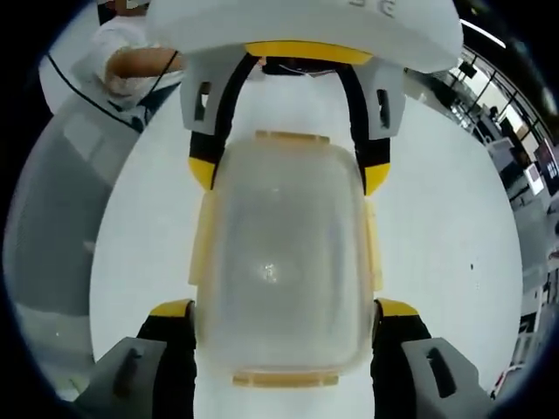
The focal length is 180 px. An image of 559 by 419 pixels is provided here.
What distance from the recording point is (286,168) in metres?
0.15

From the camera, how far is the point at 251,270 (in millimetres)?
123

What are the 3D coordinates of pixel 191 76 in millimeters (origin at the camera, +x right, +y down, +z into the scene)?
(-47, -72, 67)

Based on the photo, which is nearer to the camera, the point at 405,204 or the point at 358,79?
the point at 358,79

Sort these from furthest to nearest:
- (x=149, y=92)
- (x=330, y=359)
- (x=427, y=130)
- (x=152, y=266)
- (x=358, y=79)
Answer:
(x=149, y=92) → (x=427, y=130) → (x=152, y=266) → (x=330, y=359) → (x=358, y=79)

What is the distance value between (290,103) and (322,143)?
17.5 cm

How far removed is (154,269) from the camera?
160mm

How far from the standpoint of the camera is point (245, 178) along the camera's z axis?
0.469ft

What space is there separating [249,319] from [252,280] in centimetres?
2.8

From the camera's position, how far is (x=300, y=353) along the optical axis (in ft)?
0.33

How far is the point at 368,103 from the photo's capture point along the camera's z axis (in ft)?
0.25

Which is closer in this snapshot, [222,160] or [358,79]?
[358,79]

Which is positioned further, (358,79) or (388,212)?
(388,212)

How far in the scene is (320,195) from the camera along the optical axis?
14.6cm

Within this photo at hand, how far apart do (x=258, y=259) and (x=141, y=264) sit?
0.15 m

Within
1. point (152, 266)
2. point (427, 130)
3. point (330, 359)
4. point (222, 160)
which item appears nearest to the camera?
point (330, 359)

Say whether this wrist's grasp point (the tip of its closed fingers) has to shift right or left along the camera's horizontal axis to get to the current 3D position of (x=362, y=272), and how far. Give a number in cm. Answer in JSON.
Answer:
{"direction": "right", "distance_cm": 4.8}

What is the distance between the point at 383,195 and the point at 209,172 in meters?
0.21

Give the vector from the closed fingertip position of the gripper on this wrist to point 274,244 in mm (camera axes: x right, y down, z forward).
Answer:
(-17, -34, 3)

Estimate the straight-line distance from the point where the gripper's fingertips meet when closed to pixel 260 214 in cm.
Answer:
6.3

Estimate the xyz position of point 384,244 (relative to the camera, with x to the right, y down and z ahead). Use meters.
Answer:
(0.119, 0.034, 0.191)

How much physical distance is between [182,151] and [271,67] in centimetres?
28.1

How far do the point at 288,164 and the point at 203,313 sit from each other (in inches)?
5.33

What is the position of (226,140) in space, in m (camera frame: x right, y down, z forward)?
(-0.076, -0.102, 0.231)

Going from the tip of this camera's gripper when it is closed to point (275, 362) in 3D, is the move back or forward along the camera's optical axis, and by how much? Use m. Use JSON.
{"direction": "back", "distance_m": 0.031}

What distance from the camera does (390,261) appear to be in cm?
18.4

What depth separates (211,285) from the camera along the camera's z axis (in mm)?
116
